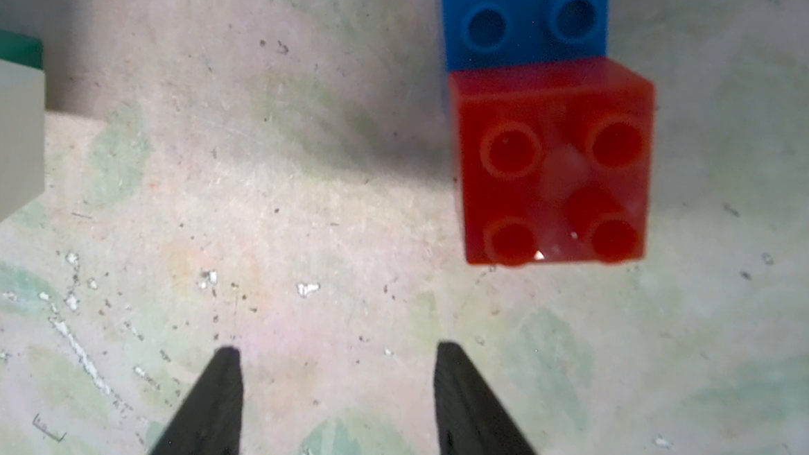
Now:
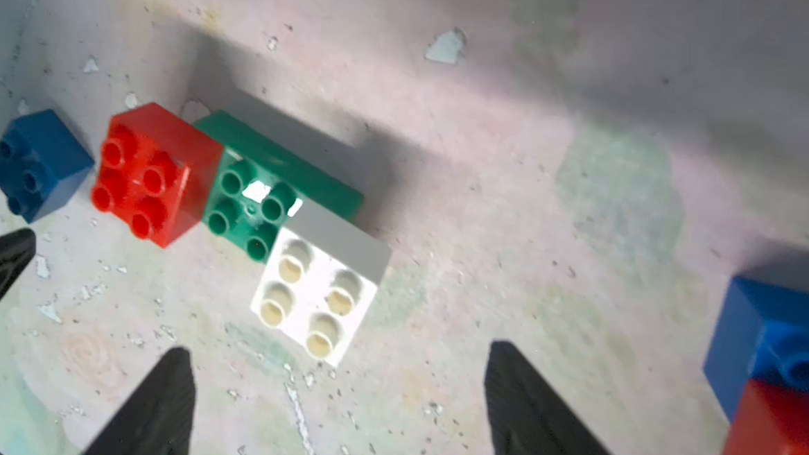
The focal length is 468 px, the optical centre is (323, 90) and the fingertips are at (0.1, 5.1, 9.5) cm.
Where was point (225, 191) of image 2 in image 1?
out of view
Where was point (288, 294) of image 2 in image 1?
out of view
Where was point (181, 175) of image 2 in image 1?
out of view
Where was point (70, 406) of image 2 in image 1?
out of view
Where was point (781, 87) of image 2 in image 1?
out of view
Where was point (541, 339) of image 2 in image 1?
[282, 145]
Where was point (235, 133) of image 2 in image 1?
out of view
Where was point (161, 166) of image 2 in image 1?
out of view
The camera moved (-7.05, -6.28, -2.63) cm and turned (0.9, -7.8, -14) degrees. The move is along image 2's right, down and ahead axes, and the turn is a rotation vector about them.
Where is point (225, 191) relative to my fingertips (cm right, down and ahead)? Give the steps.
In image 1: out of view, so can't triangulate
Depth ≈ 15.8 cm
Right of the camera ≈ -3.3 cm
Down from the camera ≈ 3.2 cm
Offset = (right, down, depth) − fingertips = (-3.3, 3.2, 15.8) − (0.1, 5.1, 9.5) = (-3.4, -1.9, 6.3) cm
Between the fingers? no
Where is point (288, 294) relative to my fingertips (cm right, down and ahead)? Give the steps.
In image 1: out of view, so can't triangulate
Depth ≈ 13.8 cm
Right of the camera ≈ -1.0 cm
Down from the camera ≈ 5.6 cm
Offset = (right, down, depth) − fingertips = (-1.0, 5.6, 13.8) − (0.1, 5.1, 9.5) = (-1.1, 0.5, 4.3) cm
Between the fingers? no
